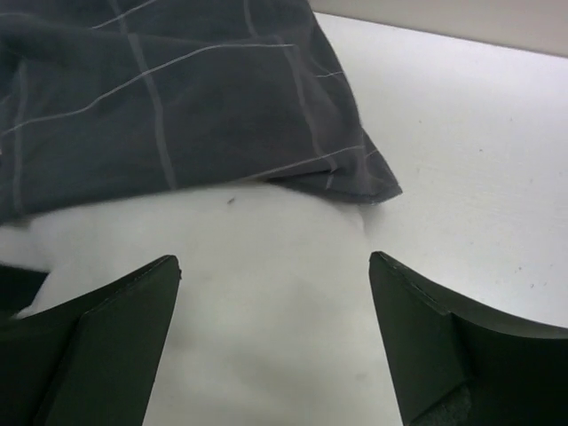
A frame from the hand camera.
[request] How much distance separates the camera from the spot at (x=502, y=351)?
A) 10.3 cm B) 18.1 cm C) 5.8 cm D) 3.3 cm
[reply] C) 5.8 cm
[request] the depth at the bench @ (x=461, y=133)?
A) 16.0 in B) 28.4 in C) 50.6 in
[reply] A) 16.0 in
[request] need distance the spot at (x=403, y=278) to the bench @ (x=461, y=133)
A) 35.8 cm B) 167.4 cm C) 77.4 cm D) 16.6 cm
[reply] A) 35.8 cm
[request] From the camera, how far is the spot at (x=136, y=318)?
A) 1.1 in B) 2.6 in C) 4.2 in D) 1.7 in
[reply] C) 4.2 in
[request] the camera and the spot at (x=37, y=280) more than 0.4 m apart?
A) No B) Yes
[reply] A) No
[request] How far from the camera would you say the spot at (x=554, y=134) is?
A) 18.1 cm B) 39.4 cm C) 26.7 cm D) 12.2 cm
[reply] B) 39.4 cm
